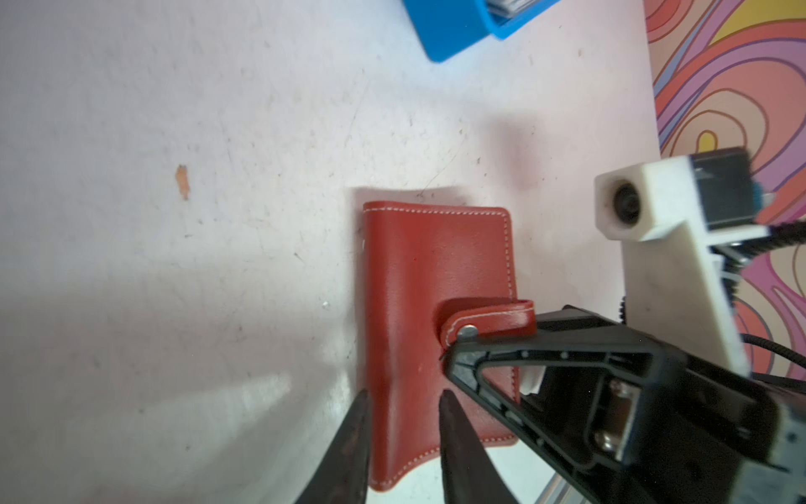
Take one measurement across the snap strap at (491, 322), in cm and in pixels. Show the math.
Physical size ≈ 4.4 cm
Opposite edges: (440, 332), (534, 314)
Size in the image = √((534 − 440)² + (332 − 314)²) = 96 px
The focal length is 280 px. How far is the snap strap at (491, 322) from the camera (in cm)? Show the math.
Depth = focal length × physical size / size in the image = 280 × 4.4 / 96 = 12.8 cm
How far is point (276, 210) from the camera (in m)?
0.100
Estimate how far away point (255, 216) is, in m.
0.096
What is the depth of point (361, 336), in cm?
12.0
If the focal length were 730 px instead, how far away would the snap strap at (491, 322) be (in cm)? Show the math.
Depth = focal length × physical size / size in the image = 730 × 4.4 / 96 = 33.5 cm
